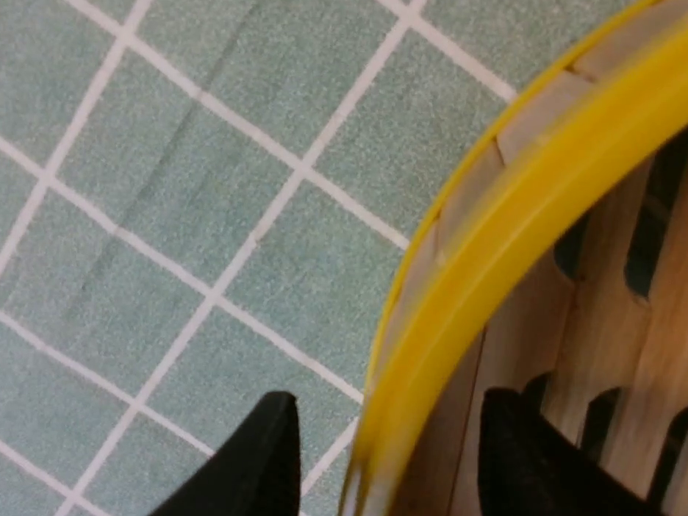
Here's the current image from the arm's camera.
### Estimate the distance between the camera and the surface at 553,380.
Around 0.128 meters.

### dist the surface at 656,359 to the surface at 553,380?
Around 0.019 meters.

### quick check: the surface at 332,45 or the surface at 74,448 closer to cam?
The surface at 332,45.

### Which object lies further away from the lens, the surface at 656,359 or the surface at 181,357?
The surface at 181,357.

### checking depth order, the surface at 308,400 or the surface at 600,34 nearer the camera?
The surface at 600,34.

